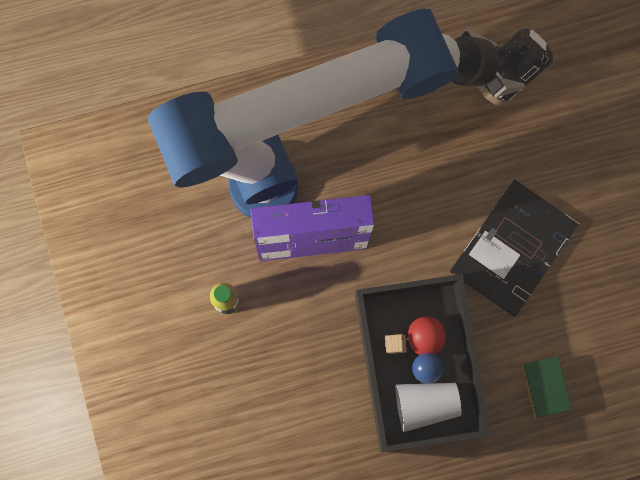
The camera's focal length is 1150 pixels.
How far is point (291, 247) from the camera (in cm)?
208.6
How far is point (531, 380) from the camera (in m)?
2.151
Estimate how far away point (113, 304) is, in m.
2.192
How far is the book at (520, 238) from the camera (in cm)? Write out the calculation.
True span ≈ 22.2 cm
Endpoints: (482, 294), (546, 202)
Span in pixels = √((546 - 482)² + (294 - 202)²) = 112 px
Depth = focal length × true span / span in pixels = 1150 × 22.2 / 112 = 227.9 cm
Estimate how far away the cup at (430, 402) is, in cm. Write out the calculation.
True span ≈ 11.5 cm
Endpoints: (398, 408), (459, 398)
Span in pixels = √((459 - 398)² + (408 - 398)²) = 62 px
Depth = focal length × true span / span in pixels = 1150 × 11.5 / 62 = 213.3 cm
